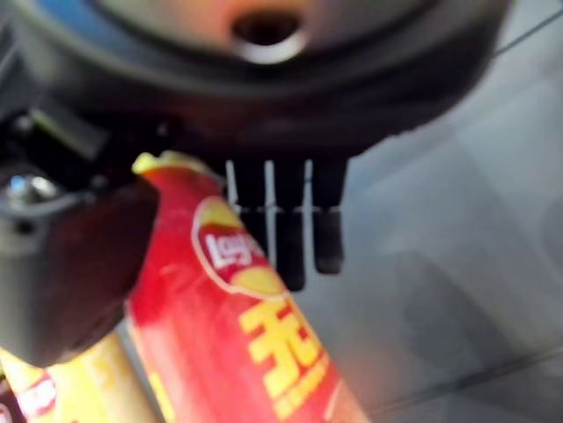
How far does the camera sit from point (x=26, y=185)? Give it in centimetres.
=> Close to 5.6 centimetres.
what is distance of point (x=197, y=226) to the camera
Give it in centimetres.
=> Close to 9.0 centimetres.
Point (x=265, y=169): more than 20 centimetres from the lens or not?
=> nope
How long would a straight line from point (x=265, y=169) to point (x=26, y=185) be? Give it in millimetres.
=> Just about 83 millimetres.
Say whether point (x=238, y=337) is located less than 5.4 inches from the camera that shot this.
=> yep
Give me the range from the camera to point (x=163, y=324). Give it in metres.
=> Estimated at 0.083 metres.
